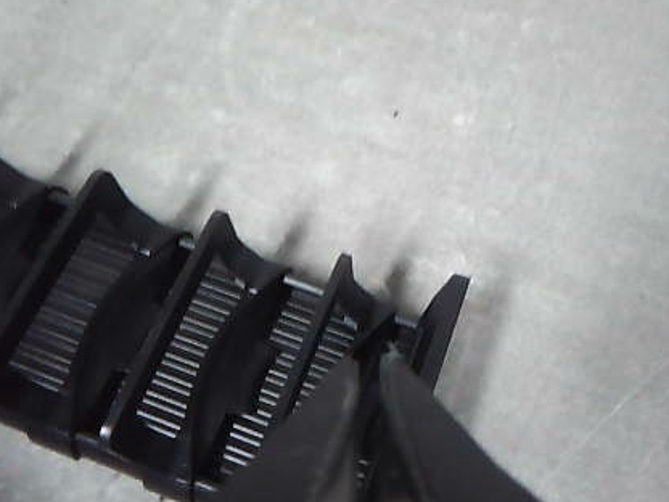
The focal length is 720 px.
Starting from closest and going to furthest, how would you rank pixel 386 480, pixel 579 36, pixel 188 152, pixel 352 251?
pixel 386 480 < pixel 352 251 < pixel 188 152 < pixel 579 36

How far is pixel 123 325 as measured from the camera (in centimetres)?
36.0

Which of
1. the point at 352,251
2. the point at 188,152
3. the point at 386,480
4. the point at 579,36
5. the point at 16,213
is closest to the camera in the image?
the point at 386,480

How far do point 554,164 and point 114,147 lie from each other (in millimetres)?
253

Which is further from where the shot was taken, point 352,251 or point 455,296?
point 352,251

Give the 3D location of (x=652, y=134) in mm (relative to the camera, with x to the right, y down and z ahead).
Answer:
(187, -69, 417)

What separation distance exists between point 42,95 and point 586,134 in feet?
1.058

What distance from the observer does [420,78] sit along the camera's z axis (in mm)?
437

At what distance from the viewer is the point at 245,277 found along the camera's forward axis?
35.4 centimetres

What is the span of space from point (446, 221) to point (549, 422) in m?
0.117

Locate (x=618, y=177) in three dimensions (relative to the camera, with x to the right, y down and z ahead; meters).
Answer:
(0.162, -0.042, 0.406)

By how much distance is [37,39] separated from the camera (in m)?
0.452

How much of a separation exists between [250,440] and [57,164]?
0.636 feet

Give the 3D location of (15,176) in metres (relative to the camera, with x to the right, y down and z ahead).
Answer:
(-0.156, -0.037, 0.362)

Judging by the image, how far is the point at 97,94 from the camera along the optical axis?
43.6 cm

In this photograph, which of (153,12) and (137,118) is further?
(153,12)

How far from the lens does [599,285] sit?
0.381 metres

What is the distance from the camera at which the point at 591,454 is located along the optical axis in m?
0.347

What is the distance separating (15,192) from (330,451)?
0.320m

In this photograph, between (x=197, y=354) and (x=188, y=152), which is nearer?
(x=197, y=354)

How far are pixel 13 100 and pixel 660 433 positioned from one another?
39.7cm

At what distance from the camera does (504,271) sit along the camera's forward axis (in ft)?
1.263

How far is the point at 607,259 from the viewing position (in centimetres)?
38.6
